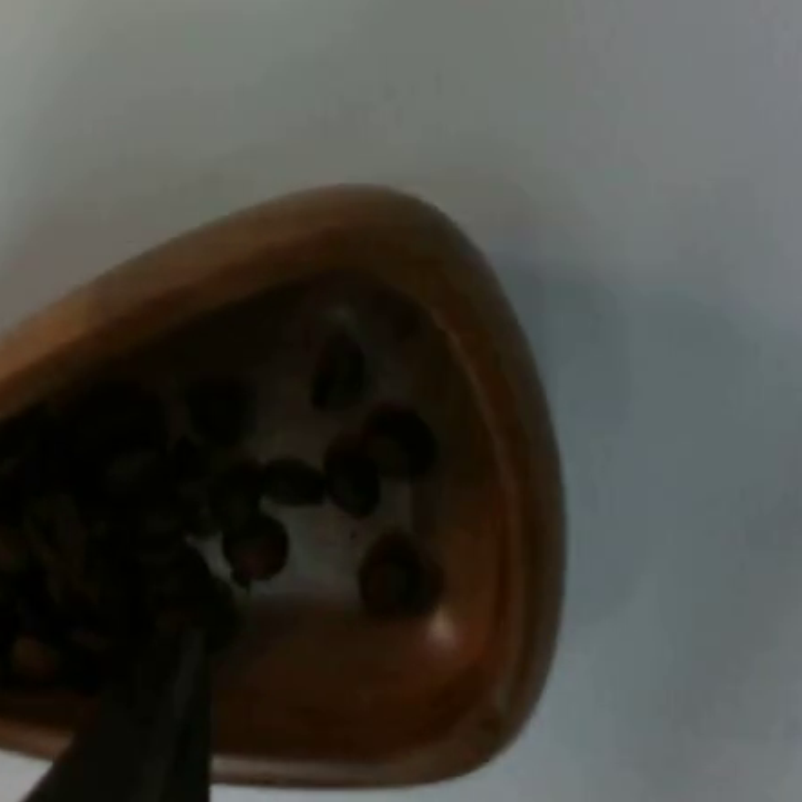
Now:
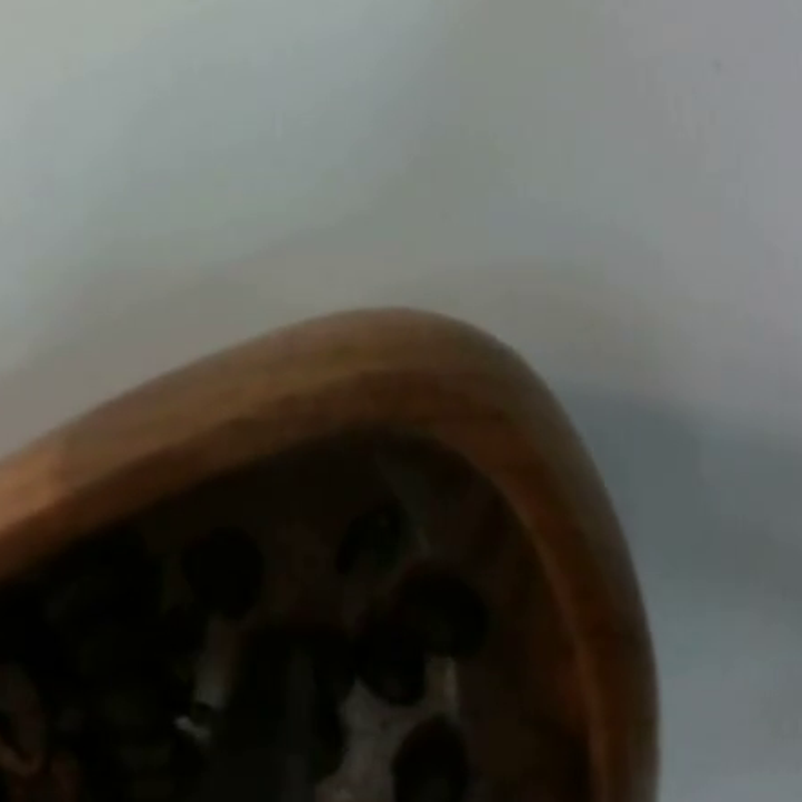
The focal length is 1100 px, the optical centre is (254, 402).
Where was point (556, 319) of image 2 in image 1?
[493, 199]
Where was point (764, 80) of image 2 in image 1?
out of view
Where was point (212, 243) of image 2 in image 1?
[209, 138]
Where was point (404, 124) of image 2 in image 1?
[366, 35]
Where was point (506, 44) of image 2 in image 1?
out of view
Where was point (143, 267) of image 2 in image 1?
[152, 158]
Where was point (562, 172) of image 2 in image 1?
[496, 76]
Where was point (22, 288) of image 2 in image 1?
[53, 177]
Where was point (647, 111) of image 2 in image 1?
[566, 23]
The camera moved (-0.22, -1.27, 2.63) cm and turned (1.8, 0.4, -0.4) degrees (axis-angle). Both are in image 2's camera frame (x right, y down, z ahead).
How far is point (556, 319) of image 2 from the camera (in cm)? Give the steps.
In image 1: (493, 199)
Lens distortion: small
With the camera's turn undone = (493, 199) rotated by (-1.8, -0.4, 0.4) degrees = (485, 236)
Disparity in y = 236 − 319 = -83 px
Pixels from centre = 236 − 402 = -166 px
Depth = (focal length × move down − pixels from centre × move ahead) ÷ disparity = (1100 × (-1.27) − (-166) × 2.63) ÷ (-83) = (-1397 − (-436.58)) ÷ (-83) = -960.42 ÷ (-83) = 11.6 cm
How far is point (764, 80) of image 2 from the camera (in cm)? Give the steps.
In image 1: out of view, so can't triangulate
Depth by eye ≈ 11.5 cm
